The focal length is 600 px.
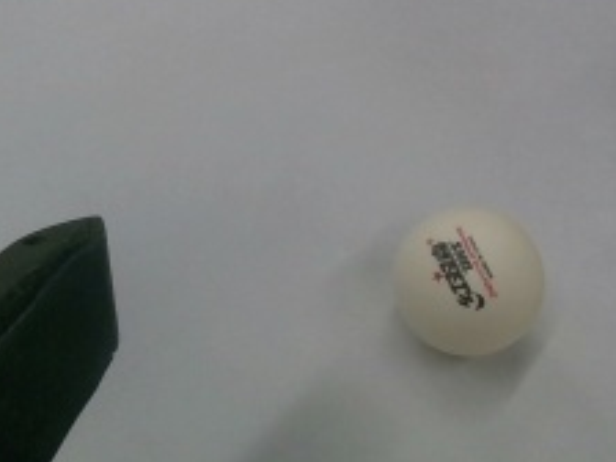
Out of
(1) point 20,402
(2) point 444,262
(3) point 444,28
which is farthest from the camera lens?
(3) point 444,28

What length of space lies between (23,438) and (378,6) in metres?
0.291

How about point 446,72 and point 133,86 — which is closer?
point 133,86

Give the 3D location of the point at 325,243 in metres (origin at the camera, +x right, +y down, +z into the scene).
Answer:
(0.006, 0.004, 0.195)

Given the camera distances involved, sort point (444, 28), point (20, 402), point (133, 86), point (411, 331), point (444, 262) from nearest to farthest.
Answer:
point (20, 402) < point (444, 262) < point (411, 331) < point (133, 86) < point (444, 28)

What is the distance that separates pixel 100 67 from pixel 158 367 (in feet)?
0.483

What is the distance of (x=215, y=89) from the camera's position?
24.7 centimetres

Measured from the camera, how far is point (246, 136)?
22.9cm

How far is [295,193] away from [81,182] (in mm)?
73

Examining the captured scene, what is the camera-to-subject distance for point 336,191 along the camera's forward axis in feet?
0.693

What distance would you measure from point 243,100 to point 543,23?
0.585 ft

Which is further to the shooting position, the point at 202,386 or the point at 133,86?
the point at 133,86

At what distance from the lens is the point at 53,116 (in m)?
0.227

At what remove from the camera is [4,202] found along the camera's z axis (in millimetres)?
196

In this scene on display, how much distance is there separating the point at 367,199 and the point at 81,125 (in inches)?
4.35

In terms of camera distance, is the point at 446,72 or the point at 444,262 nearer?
the point at 444,262

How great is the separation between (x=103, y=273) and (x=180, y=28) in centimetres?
22.4

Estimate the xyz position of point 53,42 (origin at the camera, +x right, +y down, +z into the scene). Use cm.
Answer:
(-11.1, -8.3, 26.2)

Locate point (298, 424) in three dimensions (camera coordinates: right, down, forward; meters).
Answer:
(-0.002, 0.049, 0.153)

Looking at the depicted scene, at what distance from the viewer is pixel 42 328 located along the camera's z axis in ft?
0.220

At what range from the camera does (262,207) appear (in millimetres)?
204

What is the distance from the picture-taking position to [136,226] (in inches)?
7.60

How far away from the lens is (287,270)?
0.609 feet
